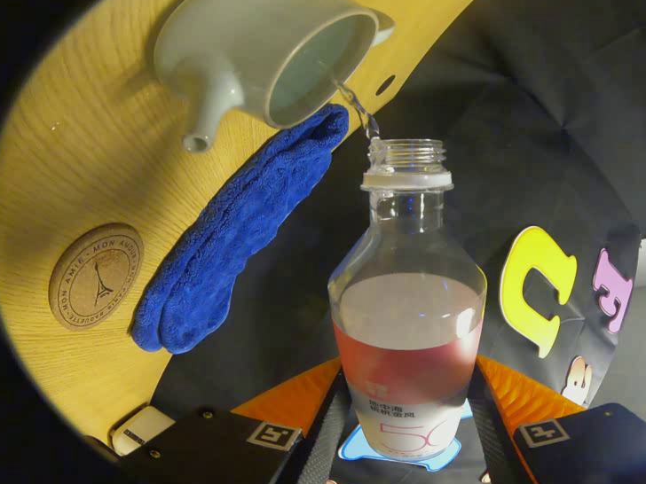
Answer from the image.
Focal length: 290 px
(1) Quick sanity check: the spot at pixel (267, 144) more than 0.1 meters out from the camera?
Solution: yes
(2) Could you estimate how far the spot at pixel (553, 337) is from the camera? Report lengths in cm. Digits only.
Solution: 53.7
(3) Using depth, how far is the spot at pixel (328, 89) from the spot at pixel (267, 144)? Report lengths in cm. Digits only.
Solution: 17.7
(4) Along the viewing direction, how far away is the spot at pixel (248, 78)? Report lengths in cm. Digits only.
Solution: 7.8
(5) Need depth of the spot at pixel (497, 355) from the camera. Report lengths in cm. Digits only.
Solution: 50.8
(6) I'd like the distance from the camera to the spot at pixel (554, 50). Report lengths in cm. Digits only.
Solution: 36.7
